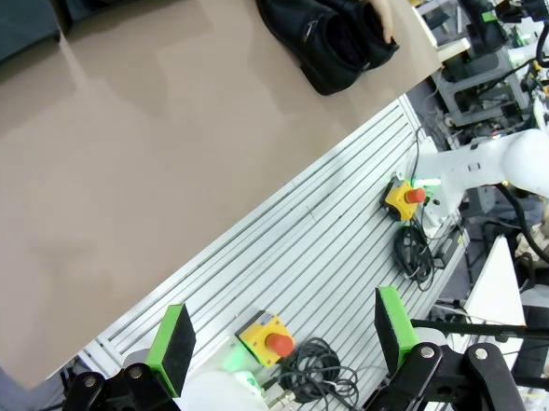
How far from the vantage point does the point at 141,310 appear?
0.522 m

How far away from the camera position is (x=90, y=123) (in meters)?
0.383

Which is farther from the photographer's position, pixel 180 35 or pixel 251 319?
pixel 251 319

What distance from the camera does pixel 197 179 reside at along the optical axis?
45.6 centimetres

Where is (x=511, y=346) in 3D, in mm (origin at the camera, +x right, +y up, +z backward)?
(934, -556, -1022)

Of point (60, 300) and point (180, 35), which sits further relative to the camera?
point (180, 35)

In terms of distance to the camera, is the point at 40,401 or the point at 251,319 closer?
the point at 251,319

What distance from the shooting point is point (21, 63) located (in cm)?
33.0

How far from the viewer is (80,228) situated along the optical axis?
0.368 m

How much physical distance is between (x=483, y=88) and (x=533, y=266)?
146.1 centimetres

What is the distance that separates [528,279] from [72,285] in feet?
9.303

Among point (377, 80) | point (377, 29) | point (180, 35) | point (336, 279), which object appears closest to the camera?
point (180, 35)

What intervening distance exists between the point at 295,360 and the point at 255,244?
0.836ft

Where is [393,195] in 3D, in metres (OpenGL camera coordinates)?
(0.297, 0.026, -0.808)

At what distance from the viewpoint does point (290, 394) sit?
0.589 m

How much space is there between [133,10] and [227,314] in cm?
54.1

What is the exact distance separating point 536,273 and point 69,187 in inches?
113.89

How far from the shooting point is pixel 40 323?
32.5cm

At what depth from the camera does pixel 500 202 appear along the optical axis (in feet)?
7.241

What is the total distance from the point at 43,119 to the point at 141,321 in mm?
355

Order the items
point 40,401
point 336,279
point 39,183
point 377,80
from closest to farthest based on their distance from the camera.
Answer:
1. point 39,183
2. point 377,80
3. point 336,279
4. point 40,401

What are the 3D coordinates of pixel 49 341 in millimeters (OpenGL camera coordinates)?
(-278, -167, -329)

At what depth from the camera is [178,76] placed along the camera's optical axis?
451 mm
